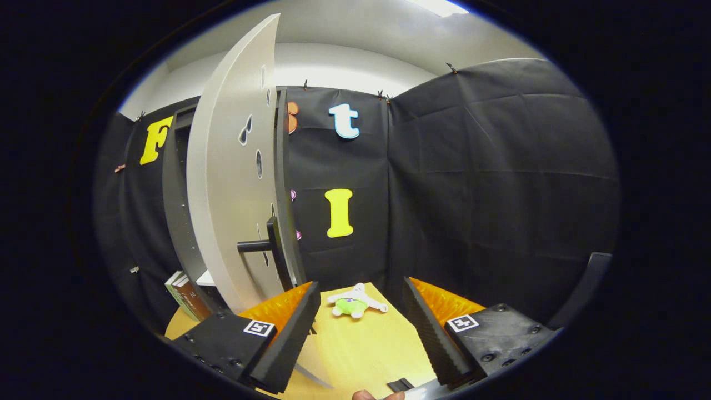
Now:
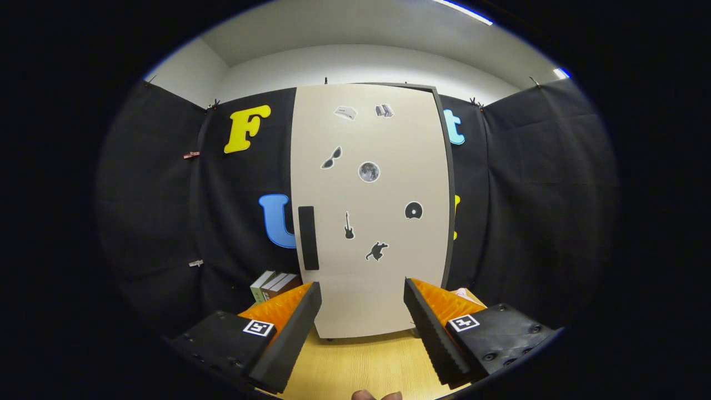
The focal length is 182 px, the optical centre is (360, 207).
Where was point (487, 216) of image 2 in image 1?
[387, 211]
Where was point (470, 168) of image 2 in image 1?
[366, 161]
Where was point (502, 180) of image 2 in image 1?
[400, 176]
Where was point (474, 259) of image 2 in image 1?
[379, 253]
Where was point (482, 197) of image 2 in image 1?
[380, 193]
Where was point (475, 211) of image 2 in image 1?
[374, 204]
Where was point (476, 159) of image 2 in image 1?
[374, 152]
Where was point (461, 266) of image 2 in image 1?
[365, 259]
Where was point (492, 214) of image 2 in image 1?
[392, 209]
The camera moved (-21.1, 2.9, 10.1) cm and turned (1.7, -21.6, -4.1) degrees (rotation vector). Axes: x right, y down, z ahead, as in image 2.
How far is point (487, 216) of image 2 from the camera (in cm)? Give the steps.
Match in image 1: (387, 211)
Lens distortion: too large to triangulate
Depth by eye: about 99.9 cm
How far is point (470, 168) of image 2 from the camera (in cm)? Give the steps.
Match in image 1: (366, 161)
Lens distortion: too large to triangulate
Depth by eye: about 97.6 cm
